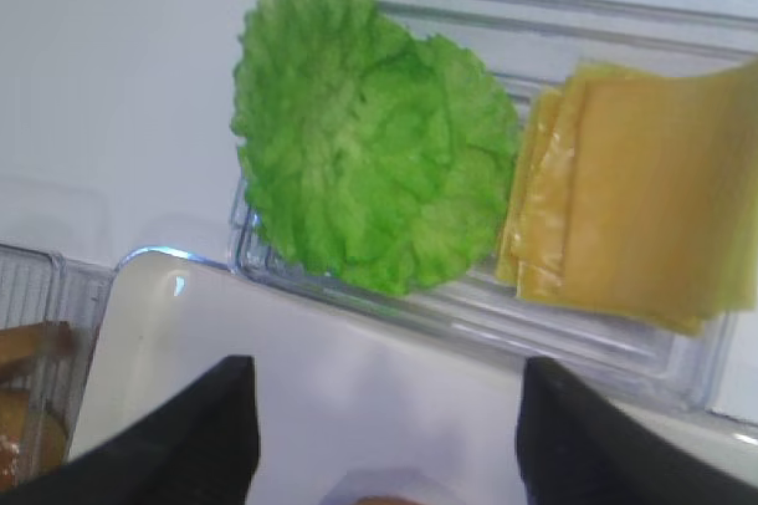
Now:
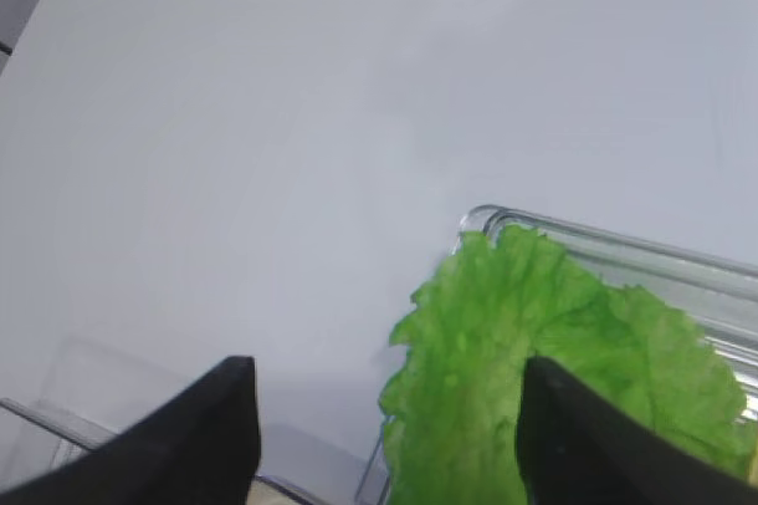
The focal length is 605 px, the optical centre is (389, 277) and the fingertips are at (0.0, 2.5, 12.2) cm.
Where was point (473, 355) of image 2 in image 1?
[305, 88]
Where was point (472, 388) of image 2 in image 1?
[308, 118]
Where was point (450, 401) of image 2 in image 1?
[287, 122]
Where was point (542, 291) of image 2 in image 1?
[360, 42]
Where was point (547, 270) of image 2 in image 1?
[363, 22]
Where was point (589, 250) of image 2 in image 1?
[396, 3]
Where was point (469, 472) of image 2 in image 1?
[314, 186]
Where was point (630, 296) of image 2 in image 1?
[432, 44]
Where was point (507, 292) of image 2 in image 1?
[329, 40]
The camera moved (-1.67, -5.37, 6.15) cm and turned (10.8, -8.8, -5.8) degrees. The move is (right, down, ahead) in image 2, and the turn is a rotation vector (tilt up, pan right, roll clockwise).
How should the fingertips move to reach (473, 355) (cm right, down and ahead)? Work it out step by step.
In image 1: (305, 88)
Lens distortion: small
With the camera's turn undone = (305, 88) rotated by (-10.8, 8.8, 5.8) degrees = (413, 206)
Disparity in y = 206 − 355 = -149 px
Pixels from centre = 206 − 277 = -71 px
Depth = (focal length × move down − pixels from centre × move ahead) / disparity = (605 × (-5.37) − (-71) × 6.15) / (-149) = (-3248.85 − (-436.65)) / (-149) = -2812.2 / (-149) = 18.9 cm
Right of the camera = (x − centre x) × depth / focal length = (473 − 389) × 18.9 / 605 = 2.6 cm
Down from the camera = (y − centre y) × depth / focal length = (355 − 277) × 18.9 / 605 = 2.4 cm
Offset = (right, down, depth) − fingertips = (2.6, 2.4, 18.9) − (0.0, 2.5, 12.2) = (2.6, -0.1, 6.7) cm
Would closing now pinch that exact spot? no
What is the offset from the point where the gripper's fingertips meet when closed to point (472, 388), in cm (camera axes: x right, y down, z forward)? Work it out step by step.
In image 1: (308, 118)
Lens distortion: small
With the camera's turn undone = (308, 118) rotated by (-10.8, 8.8, 5.8) degrees = (413, 234)
Disparity in y = 234 − 388 = -154 px
Pixels from centre = 234 − 277 = -43 px
Depth = (focal length × move down − pixels from centre × move ahead) / disparity = (605 × (-5.37) − (-43) × 6.15) / (-154) = (-3248.85 − (-264.45)) / (-154) = -2984.4 / (-154) = 19.4 cm
Right of the camera = (x − centre x) × depth / focal length = (472 − 389) × 19.4 / 605 = 2.7 cm
Down from the camera = (y − centre y) × depth / focal length = (388 − 277) × 19.4 / 605 = 3.6 cm
Offset = (right, down, depth) − fingertips = (2.7, 3.6, 19.4) − (0.0, 2.5, 12.2) = (2.7, 1.1, 7.2) cm
Would closing now pinch that exact spot? no
